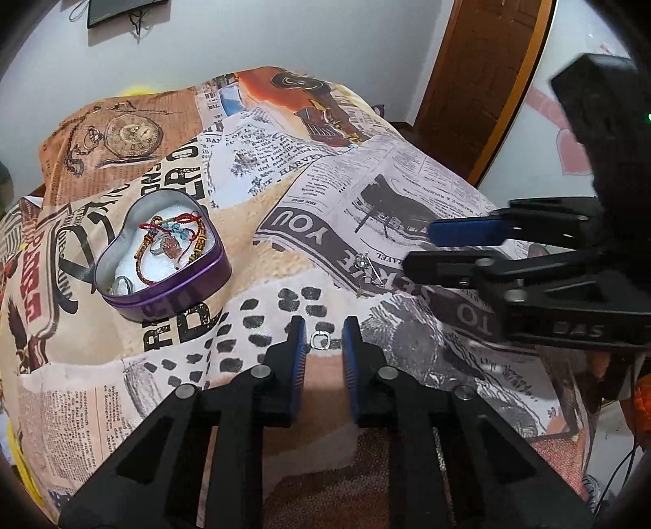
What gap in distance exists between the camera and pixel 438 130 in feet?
5.638

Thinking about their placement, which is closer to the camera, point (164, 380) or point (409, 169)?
point (164, 380)

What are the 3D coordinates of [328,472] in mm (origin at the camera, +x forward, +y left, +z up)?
(73, -1, -83)

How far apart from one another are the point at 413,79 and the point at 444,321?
223.2 cm

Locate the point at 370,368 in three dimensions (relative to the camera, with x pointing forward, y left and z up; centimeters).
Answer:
(8.2, -1.6, -3.8)

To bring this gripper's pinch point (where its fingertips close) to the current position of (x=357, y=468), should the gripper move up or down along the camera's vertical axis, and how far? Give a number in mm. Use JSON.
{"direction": "down", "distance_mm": 48}

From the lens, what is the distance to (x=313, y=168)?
21.2 cm

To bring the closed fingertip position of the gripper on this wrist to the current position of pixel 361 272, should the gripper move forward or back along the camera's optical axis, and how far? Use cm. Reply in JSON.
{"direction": "forward", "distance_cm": 2.2}

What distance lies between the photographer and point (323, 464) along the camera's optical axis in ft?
0.249

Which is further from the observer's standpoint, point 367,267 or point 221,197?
point 221,197

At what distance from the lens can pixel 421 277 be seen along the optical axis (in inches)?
4.98

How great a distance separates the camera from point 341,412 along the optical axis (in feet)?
0.308

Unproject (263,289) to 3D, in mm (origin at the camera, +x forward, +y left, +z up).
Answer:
(130, 33, -15)

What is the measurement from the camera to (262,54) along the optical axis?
960mm

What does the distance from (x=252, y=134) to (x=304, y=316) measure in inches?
10.45

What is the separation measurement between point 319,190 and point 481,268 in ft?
0.442

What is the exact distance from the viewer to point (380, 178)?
23.7 centimetres

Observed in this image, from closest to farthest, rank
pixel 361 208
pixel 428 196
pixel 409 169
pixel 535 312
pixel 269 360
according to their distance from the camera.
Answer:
pixel 535 312 < pixel 269 360 < pixel 361 208 < pixel 428 196 < pixel 409 169

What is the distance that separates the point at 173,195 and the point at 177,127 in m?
0.378

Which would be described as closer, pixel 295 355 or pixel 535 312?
pixel 535 312

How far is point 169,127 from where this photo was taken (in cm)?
38.8

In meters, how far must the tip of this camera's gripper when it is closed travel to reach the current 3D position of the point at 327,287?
0.022

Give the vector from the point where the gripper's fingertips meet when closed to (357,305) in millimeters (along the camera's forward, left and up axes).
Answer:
(5, -17, 11)

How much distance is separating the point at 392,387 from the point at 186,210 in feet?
0.585

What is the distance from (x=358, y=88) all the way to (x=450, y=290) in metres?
1.827

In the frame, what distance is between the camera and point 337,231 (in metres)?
0.169

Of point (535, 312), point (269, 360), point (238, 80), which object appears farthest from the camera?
point (238, 80)
